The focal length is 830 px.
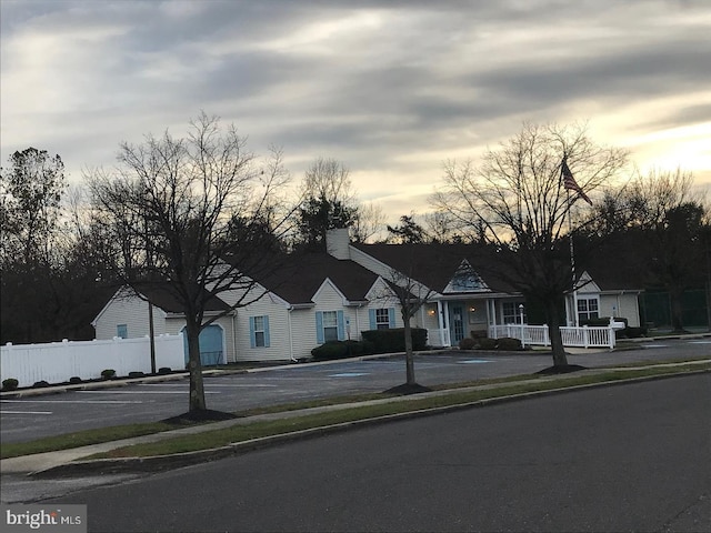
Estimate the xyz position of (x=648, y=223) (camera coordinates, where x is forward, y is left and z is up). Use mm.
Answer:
(50344, -17696, 2586)

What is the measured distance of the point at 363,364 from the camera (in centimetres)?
3400

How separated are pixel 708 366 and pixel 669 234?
88.4 feet

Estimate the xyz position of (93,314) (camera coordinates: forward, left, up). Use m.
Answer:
(9.59, 3.01, -0.56)

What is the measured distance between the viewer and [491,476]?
31.6 ft

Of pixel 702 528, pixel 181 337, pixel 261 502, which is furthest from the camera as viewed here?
pixel 181 337

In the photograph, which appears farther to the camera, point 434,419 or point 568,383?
point 568,383

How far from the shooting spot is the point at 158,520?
26.8ft

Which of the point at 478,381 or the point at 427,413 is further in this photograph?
the point at 478,381

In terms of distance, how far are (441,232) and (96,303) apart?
2065cm

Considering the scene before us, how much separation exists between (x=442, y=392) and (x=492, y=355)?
17210 mm

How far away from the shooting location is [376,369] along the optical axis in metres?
31.0

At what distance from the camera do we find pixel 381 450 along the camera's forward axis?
12.2m

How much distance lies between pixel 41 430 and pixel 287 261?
5740 millimetres

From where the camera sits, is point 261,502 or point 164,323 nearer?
point 261,502

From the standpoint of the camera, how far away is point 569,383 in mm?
20781

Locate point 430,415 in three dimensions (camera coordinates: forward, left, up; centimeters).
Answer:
(1662, -150, -298)

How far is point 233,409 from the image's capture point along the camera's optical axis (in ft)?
63.1

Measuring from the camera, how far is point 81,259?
9.66 meters

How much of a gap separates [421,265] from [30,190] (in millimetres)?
31798

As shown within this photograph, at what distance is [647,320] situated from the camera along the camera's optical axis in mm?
58219

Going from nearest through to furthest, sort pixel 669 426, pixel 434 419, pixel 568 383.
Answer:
pixel 669 426 < pixel 434 419 < pixel 568 383

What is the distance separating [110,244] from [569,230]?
53.6 feet
